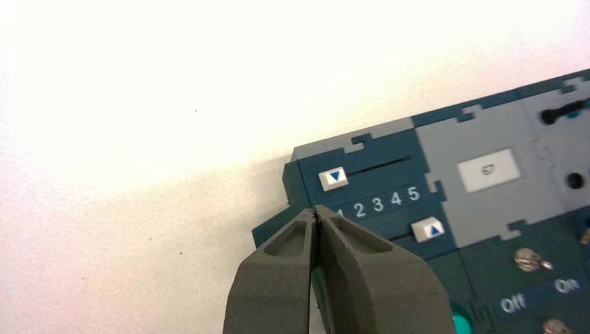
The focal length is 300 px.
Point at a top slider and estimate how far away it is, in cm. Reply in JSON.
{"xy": [333, 177], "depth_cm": 22.6}
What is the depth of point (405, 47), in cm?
34.9
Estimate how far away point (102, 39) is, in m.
0.328
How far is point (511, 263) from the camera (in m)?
0.230
